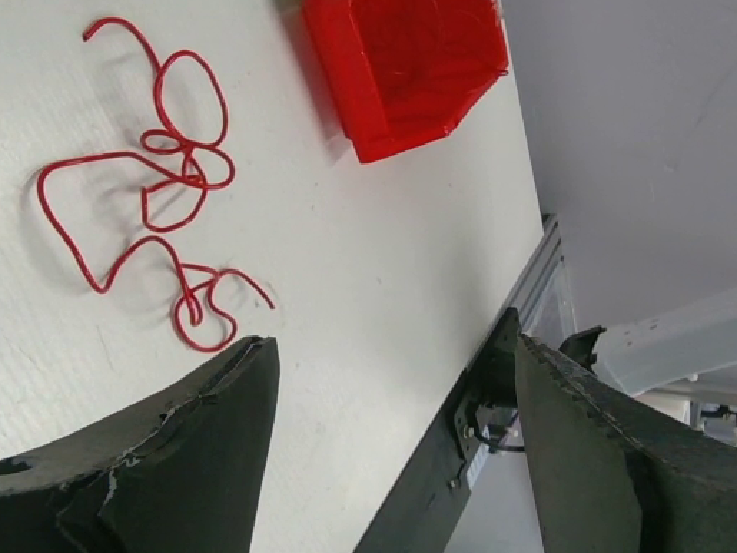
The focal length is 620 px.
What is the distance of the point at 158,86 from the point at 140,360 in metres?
0.144

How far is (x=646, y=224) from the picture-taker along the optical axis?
82.5cm

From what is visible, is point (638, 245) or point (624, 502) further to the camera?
point (638, 245)

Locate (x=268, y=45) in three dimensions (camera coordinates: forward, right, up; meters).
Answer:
(0.403, -0.064, 0.149)

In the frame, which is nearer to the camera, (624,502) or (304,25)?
(624,502)

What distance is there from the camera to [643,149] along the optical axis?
2.520ft

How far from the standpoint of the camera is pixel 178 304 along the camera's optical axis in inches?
13.78

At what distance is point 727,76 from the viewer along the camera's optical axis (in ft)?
2.213

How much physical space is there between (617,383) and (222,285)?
415mm

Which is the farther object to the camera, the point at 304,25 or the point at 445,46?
the point at 445,46

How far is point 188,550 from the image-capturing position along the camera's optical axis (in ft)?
0.292

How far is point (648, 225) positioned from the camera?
2.704 feet

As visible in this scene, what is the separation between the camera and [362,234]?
1.629 feet

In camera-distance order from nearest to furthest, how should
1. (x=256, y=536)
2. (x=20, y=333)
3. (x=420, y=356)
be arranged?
(x=20, y=333)
(x=256, y=536)
(x=420, y=356)

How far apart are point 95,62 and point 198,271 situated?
4.75 inches

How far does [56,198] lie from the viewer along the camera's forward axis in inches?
11.55

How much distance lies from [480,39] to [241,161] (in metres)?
0.248

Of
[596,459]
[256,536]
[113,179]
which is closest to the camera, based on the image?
[596,459]

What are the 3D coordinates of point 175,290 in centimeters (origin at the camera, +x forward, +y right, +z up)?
(34.9, -10.6, -0.8)

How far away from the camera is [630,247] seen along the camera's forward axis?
85.6 centimetres

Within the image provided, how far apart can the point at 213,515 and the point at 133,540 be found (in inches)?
1.17

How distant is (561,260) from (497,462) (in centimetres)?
32.9

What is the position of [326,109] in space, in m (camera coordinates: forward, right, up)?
(0.455, -0.030, 0.121)
